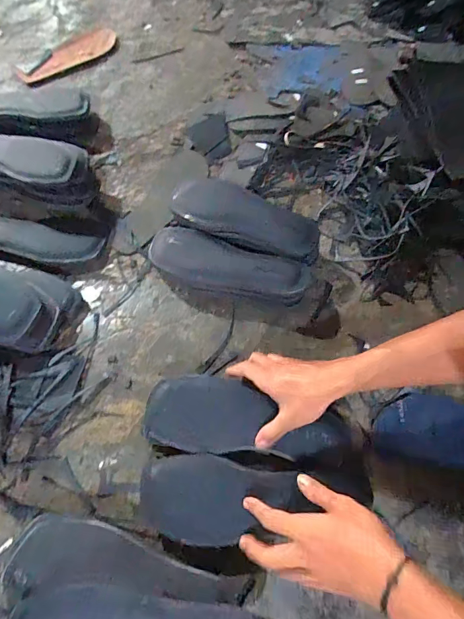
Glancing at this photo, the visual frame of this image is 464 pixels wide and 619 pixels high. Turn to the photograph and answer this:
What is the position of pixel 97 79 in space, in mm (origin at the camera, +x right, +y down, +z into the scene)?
(-301, -517, 830)

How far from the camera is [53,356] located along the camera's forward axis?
0.559 m

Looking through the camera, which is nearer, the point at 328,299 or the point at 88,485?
the point at 88,485

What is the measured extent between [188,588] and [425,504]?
0.298 meters

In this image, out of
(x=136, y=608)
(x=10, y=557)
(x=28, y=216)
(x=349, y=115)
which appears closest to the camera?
(x=136, y=608)

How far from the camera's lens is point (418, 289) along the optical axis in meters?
0.603

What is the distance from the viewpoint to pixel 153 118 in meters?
0.773

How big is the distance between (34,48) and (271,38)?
22.47 inches

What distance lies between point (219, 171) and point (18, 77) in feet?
1.764

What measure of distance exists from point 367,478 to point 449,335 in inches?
8.19

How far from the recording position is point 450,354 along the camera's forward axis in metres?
0.385

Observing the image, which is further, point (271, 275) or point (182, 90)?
point (182, 90)

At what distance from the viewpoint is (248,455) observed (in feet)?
1.567

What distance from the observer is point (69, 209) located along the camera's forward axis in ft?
2.218

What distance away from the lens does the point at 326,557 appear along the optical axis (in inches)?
13.89

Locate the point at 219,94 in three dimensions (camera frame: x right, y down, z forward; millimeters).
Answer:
(-27, -461, 793)

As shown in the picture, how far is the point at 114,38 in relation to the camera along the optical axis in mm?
907

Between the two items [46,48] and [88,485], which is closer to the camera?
[88,485]

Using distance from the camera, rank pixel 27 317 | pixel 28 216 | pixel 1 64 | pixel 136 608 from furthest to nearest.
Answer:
pixel 1 64 > pixel 28 216 > pixel 27 317 > pixel 136 608

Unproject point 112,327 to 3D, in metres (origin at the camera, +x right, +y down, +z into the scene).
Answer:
(-0.186, 0.027, 0.587)

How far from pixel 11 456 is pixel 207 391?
10.66 inches

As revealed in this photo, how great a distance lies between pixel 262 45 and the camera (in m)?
0.866

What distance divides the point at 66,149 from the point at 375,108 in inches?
23.94
